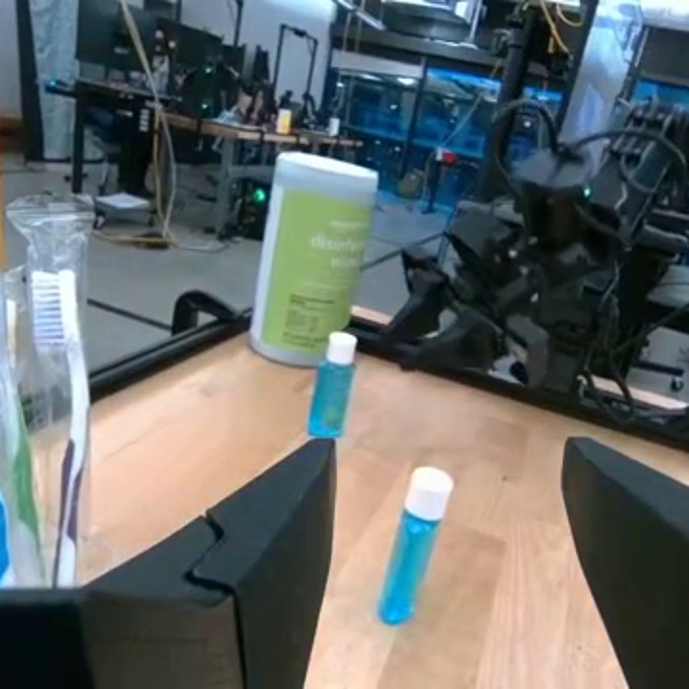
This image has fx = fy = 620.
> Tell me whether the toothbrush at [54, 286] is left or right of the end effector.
Left.
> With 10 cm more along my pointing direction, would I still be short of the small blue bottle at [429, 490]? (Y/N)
Y.
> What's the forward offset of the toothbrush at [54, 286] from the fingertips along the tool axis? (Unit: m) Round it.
Around 0.13 m.
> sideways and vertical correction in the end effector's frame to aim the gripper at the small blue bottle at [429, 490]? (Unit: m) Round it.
0.01 m right; 0.13 m down.
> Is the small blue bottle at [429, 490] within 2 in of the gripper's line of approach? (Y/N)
N.
